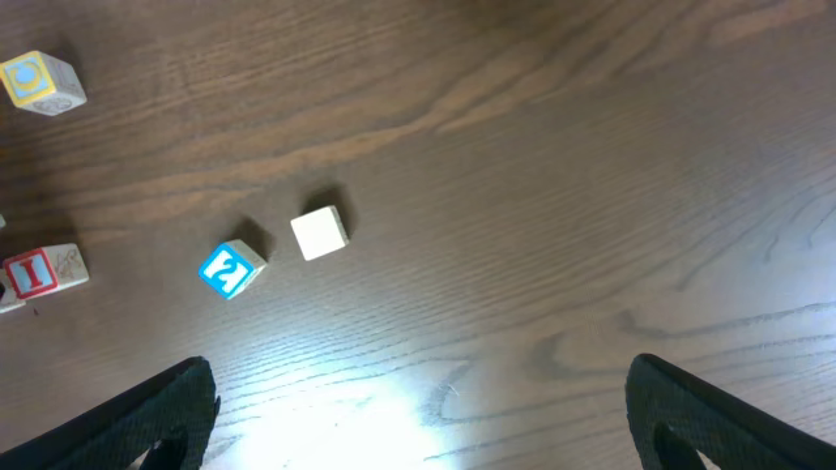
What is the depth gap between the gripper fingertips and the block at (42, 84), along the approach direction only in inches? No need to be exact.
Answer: 9 inches
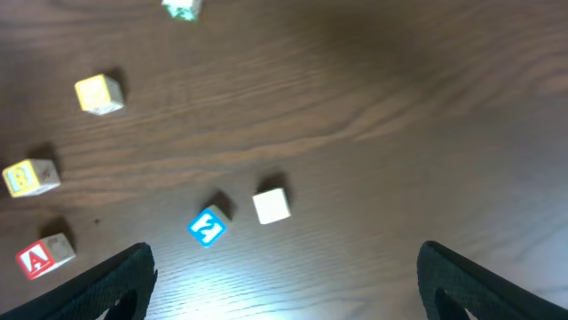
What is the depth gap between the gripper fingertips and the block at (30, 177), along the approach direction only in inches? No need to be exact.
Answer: 7 inches
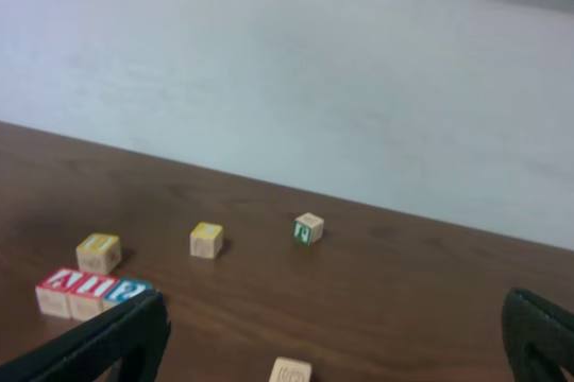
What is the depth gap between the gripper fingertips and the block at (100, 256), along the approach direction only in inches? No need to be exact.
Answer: 9 inches
